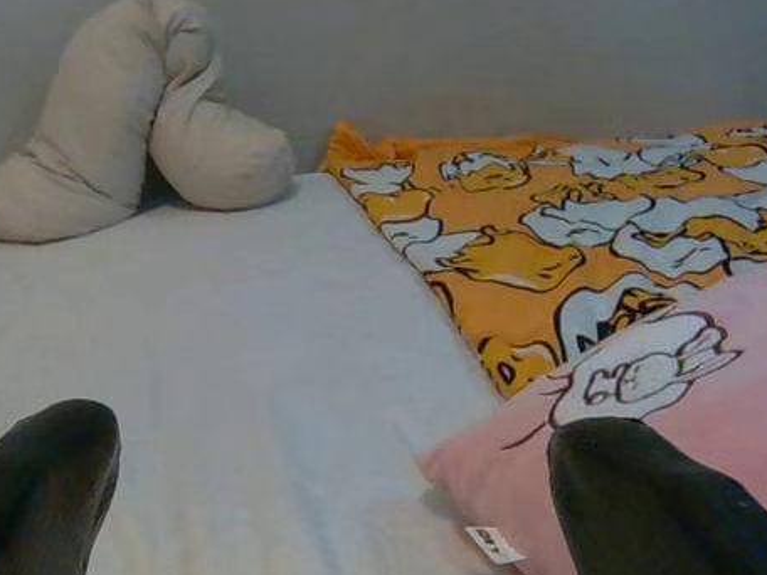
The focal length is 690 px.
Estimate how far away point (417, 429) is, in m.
0.469
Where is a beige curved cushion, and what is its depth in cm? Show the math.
Position in the image: (133, 118)
Opposite edges: (103, 10), (136, 209)
Size in the image = √((136 − 103)² + (209 − 10)²) = 202 px
Actual size ≈ 26.5 cm
Depth = focal length × actual size ÷ size in the image = 690 × 26.5 ÷ 202 = 90.5 cm
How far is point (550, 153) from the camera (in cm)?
108.5
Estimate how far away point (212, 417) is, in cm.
50.9
